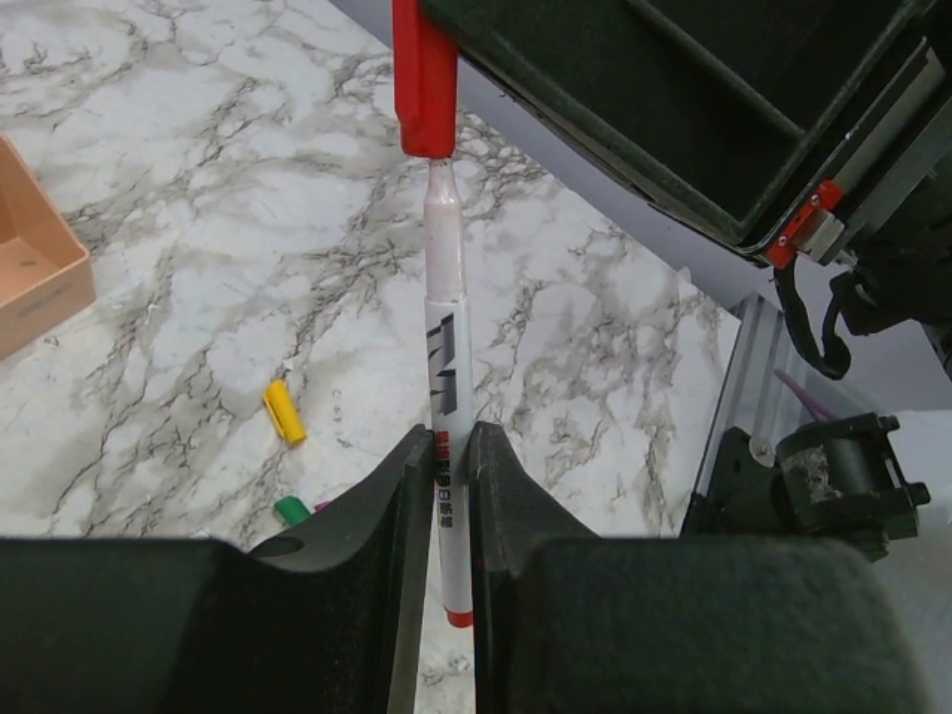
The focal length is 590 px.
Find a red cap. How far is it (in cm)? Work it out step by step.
Pixel: (424, 52)
Edge pixels: (394, 79), (455, 79)
Apparent size = 455 − 394 = 61 px
True size ≈ 1.1 cm
Distance from the camera = focal length × true size / apparent size = 590 × 1.1 / 61 = 10.6 cm
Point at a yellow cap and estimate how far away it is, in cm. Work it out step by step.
Pixel: (278, 402)
Edge pixels: (271, 384), (296, 443)
Apparent size = √((296 − 271)² + (443 − 384)²) = 64 px
True size ≈ 4.1 cm
Distance from the camera = focal length × true size / apparent size = 590 × 4.1 / 64 = 37.8 cm
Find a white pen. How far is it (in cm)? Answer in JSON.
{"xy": [448, 304], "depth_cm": 12.5}
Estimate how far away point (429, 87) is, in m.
0.107
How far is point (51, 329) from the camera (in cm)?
33.7
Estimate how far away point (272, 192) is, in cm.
45.7
